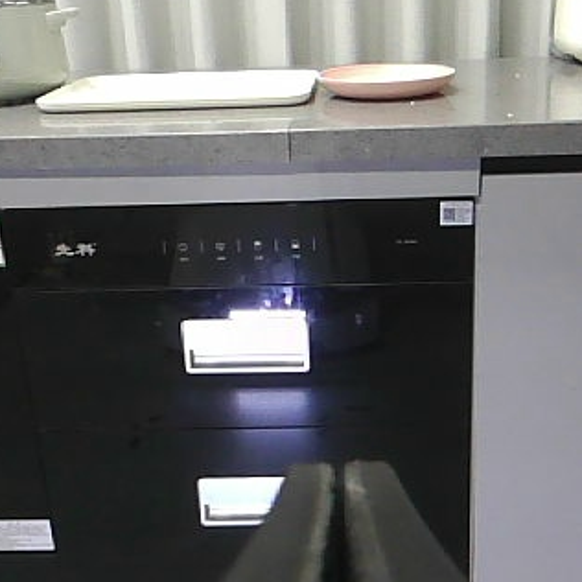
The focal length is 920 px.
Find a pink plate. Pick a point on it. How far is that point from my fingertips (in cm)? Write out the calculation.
Where the fingertips would meet: at (341, 533), depth ≈ 12.0 cm
Pink plate: at (350, 83), depth ≈ 121.8 cm
Ahead = object depth - fingertip depth = 121.8 - 12.0 = 109.8 cm
Right of the fingertips ≈ 1.4 cm
Down from the fingertips ≈ -32.4 cm
Total distance = √(ahead² + right² + down²) = √(109.8² + 1.4² + (-32.4)²) = 114.5 cm
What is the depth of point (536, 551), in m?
1.28
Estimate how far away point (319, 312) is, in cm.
116.1
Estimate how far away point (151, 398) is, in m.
1.22
